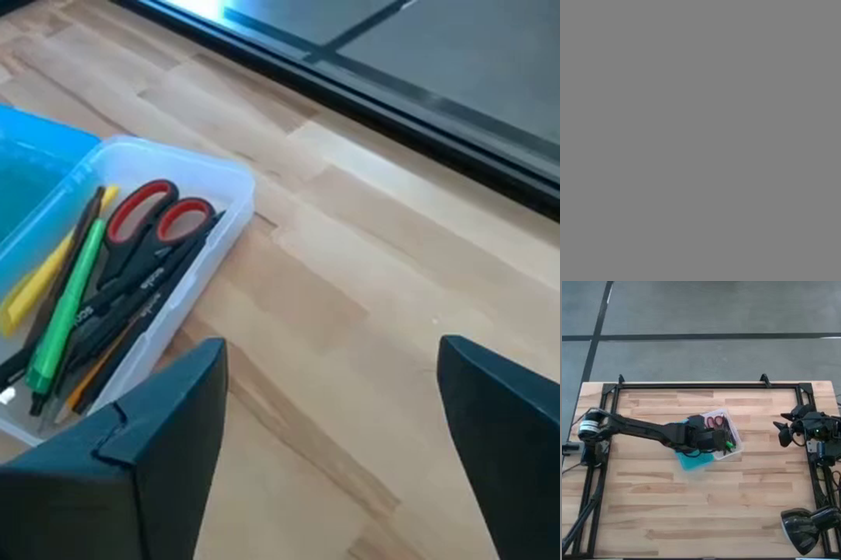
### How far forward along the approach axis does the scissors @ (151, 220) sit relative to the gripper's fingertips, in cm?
25.9 cm.

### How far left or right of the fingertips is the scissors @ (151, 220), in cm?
Left 11.5 cm.

